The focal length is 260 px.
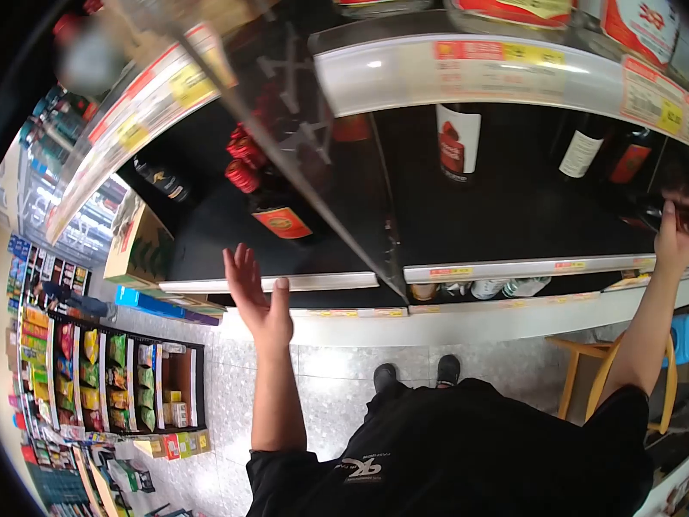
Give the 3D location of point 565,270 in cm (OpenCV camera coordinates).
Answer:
(34.0, 1.4, 30.4)

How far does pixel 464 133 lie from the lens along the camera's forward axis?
10.84 inches

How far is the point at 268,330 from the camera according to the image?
32.1 cm

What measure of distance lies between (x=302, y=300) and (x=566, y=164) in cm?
66.1

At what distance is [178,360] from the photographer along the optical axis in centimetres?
165.5

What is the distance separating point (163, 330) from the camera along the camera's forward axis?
1.946 m

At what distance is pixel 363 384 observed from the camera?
136.3cm

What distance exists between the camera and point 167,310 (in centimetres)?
77.7

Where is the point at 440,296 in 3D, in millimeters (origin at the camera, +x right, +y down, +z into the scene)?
(228, 90, 597)

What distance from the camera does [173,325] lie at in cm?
192.5

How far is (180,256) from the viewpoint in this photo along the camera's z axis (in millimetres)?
563

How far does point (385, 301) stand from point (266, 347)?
0.370 m

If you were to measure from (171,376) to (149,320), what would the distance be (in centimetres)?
87.0

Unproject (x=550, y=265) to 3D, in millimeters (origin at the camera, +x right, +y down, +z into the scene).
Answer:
(311, 7, 310)

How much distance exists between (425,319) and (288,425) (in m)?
0.442

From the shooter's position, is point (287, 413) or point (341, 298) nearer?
point (287, 413)

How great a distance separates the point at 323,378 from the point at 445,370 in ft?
2.295

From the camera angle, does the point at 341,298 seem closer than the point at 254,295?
No

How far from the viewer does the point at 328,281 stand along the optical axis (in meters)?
0.419

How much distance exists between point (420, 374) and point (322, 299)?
3.080ft
